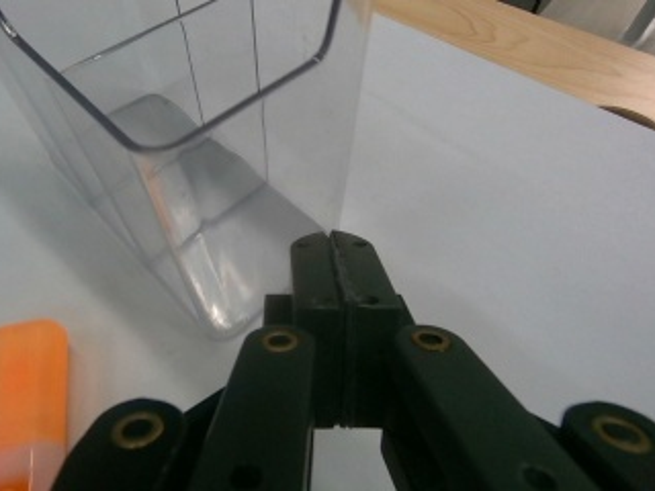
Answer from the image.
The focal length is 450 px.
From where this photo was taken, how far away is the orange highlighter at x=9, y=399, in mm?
Somewhere near 112 millimeters.
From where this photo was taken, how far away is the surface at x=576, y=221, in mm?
Somewhere near 182 millimeters.
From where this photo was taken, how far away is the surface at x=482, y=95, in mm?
Somewhere near 224 millimeters.
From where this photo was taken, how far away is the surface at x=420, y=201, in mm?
Somewhere near 183 millimeters.
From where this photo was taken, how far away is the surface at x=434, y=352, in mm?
Somewhere near 71 millimeters.
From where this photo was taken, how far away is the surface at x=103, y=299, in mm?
Somewhere near 150 millimeters.
